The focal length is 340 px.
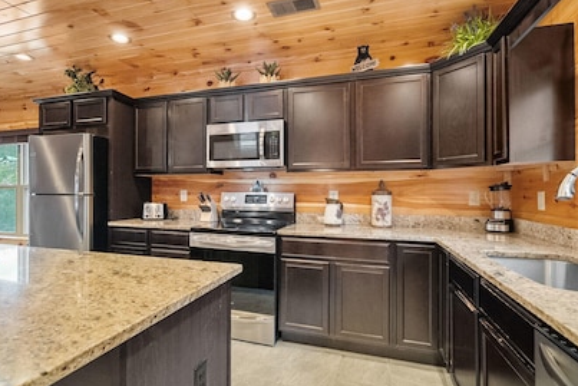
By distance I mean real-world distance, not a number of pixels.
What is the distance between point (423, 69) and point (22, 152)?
494 centimetres

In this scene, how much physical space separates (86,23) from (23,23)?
1.58 feet

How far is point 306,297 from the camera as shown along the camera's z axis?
2.69 m

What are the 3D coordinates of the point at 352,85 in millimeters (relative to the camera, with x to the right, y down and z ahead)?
(497, -894, 2893)

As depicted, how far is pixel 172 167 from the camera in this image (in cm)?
336

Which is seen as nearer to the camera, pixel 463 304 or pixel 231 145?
pixel 463 304

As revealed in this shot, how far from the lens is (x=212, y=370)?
1.23 meters

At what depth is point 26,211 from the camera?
14.1 feet

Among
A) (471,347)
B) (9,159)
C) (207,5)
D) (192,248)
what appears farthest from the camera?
(9,159)

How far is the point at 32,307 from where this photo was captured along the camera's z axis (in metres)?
0.85

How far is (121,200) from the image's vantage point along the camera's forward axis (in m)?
3.34

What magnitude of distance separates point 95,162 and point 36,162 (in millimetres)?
619

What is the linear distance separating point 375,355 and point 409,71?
2190mm

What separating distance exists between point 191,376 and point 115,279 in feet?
1.40

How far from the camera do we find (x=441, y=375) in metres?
2.39

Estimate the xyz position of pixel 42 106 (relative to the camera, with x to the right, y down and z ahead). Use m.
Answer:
(-2.61, -0.91, 3.35)

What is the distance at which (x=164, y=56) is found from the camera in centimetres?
322

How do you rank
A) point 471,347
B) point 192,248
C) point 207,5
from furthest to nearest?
1. point 192,248
2. point 207,5
3. point 471,347

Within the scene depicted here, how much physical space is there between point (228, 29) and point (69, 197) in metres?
2.12

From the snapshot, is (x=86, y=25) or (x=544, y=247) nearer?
(x=544, y=247)

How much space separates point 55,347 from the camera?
0.62 metres

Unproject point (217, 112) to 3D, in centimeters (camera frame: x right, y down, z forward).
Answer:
(-71, -76, 319)

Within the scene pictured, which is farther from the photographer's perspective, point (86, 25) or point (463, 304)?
point (86, 25)
